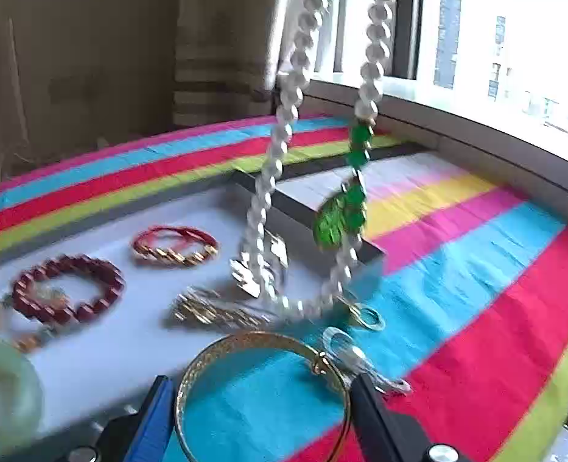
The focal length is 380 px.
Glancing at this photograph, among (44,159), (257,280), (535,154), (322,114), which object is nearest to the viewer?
(257,280)

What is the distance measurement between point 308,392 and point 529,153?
44.7 centimetres

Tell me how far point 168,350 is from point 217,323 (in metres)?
0.032

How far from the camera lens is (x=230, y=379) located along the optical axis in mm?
173

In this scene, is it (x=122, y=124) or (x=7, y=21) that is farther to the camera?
(x=122, y=124)

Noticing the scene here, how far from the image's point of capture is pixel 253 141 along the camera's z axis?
522mm

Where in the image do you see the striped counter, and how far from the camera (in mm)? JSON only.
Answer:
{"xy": [478, 317], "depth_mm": 224}

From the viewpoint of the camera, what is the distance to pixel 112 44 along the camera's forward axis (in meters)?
0.955

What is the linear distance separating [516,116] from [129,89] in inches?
41.41

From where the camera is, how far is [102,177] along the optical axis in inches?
16.18

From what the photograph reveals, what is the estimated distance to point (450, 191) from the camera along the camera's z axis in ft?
1.345

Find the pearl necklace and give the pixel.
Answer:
(378, 42)

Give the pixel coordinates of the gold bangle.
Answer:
(262, 417)

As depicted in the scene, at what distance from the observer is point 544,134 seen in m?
0.519

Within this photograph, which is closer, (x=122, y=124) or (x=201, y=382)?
(x=201, y=382)

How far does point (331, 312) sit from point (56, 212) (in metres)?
0.294

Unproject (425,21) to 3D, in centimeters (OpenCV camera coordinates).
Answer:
(40.0, -61.0, 90.0)

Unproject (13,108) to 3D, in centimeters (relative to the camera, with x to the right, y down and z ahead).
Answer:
(-74.9, -38.6, 83.0)

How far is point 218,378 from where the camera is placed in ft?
0.545

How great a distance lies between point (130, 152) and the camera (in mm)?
486
